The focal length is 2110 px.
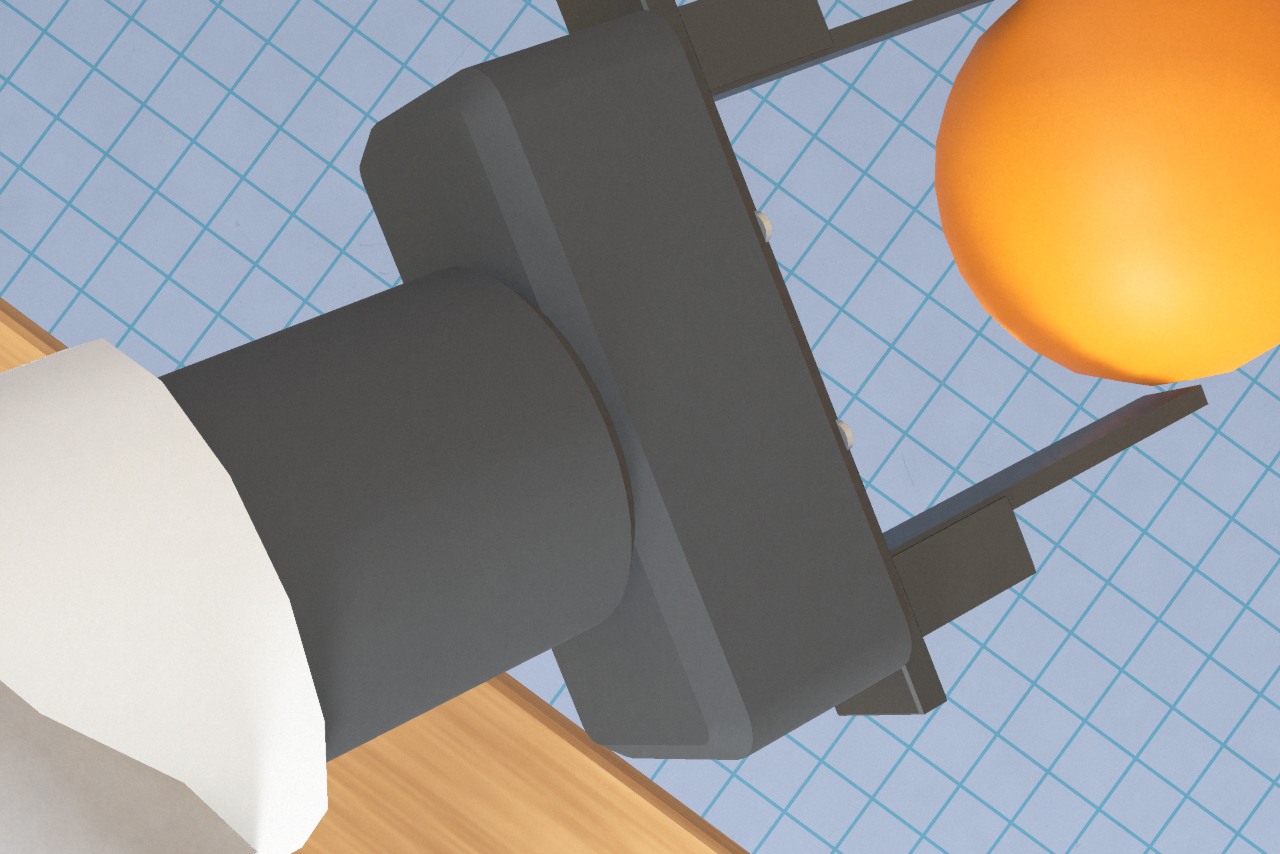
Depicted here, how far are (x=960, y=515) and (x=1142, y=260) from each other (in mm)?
52

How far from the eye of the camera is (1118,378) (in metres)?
0.37

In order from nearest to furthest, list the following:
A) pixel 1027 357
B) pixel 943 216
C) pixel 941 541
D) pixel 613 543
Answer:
1. pixel 613 543
2. pixel 941 541
3. pixel 943 216
4. pixel 1027 357

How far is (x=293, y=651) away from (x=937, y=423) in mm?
1220

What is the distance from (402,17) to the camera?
146.0 centimetres

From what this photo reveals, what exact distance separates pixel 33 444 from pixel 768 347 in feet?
0.36

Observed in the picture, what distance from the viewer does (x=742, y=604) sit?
0.30m

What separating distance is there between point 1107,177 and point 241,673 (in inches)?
6.69

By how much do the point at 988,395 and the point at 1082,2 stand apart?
3.635 ft

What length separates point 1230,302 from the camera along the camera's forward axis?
35.2 cm

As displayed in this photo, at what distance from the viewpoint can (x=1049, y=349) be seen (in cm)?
37.3

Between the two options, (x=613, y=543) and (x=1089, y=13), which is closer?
(x=613, y=543)

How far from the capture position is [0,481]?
0.810 ft

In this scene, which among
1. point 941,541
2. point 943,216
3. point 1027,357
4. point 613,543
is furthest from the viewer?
point 1027,357

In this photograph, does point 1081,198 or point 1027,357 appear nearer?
point 1081,198

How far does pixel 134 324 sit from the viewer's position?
1.45 meters

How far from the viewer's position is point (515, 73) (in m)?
0.30

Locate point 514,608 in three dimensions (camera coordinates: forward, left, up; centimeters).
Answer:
(28.5, 1.7, -2.4)

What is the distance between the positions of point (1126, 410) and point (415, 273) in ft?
0.44

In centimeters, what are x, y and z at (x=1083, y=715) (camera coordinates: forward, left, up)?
(144.2, -30.2, -19.7)

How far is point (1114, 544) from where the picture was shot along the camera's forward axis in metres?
1.45

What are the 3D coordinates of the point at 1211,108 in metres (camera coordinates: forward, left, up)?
(0.343, -0.093, 0.052)

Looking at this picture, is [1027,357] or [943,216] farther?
[1027,357]
